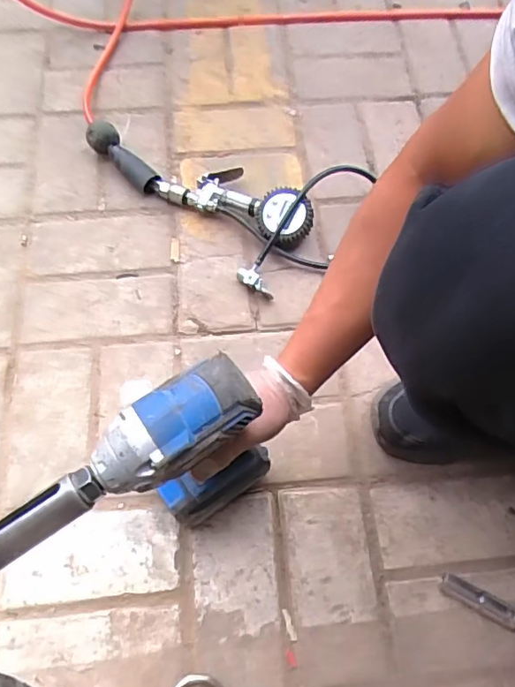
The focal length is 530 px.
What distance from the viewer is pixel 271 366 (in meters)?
0.47

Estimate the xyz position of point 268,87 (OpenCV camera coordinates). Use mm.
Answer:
(17, -396, 838)

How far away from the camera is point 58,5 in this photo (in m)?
0.86

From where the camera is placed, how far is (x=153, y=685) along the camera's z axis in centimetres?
50.4

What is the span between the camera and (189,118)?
0.80 metres

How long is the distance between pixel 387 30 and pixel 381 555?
2.662ft

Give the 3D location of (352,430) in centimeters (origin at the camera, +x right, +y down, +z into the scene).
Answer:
(11.0, 10.2, 62.0)

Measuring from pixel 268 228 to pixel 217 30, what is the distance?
1.312 ft

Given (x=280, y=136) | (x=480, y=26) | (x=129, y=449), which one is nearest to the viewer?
(x=129, y=449)

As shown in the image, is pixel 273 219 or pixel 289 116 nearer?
pixel 273 219

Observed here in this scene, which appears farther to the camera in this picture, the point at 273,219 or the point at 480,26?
the point at 480,26

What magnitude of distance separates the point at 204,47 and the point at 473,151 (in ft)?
2.10

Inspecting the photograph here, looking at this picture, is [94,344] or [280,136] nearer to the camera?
[94,344]

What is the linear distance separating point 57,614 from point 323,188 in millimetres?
611

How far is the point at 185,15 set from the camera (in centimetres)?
88.5

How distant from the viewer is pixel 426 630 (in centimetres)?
52.8

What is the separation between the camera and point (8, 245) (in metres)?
0.71

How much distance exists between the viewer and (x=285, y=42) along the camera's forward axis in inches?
34.09

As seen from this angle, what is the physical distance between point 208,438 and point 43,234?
0.47 m

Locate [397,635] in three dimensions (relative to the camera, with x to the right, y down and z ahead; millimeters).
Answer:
(139, 291, 524)

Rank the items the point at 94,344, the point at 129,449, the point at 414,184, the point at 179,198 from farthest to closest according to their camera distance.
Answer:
the point at 179,198 → the point at 94,344 → the point at 414,184 → the point at 129,449

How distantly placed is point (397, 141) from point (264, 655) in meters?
0.71

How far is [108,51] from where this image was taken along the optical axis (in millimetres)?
855
